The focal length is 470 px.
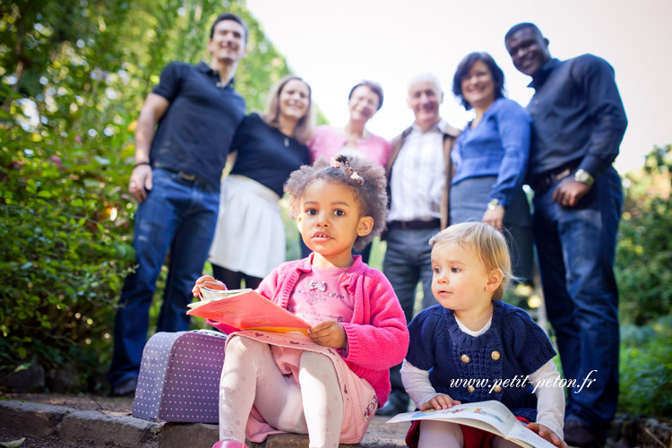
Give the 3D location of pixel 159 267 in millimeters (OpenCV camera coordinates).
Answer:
(-1032, 253, 2715)

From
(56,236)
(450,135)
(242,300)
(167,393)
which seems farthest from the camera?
(450,135)

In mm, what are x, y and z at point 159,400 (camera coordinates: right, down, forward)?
(-595, 595, 1573)

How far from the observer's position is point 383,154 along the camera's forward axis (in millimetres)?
3207

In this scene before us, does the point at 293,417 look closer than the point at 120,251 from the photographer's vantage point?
Yes

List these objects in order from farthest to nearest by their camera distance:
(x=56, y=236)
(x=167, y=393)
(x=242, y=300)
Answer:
(x=56, y=236), (x=167, y=393), (x=242, y=300)

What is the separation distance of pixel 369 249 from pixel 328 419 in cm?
171

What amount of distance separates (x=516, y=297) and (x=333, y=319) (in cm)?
973

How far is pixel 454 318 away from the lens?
1732mm

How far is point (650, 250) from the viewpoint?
6.20 m

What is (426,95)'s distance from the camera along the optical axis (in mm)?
3141

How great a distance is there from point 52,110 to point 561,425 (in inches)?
179

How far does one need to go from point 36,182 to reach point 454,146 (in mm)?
2453

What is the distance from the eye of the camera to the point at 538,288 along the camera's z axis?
385 inches

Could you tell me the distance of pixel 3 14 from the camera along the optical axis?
153 inches

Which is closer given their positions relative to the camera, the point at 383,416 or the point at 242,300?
the point at 242,300

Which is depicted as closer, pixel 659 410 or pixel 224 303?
pixel 224 303

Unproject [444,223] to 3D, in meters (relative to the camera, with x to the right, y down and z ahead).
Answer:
(0.66, 0.00, 2.84)

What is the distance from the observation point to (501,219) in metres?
2.43

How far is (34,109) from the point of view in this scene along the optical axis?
14.3ft

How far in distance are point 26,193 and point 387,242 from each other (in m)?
2.12

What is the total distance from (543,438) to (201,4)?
4.87 metres

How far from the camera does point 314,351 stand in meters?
1.46
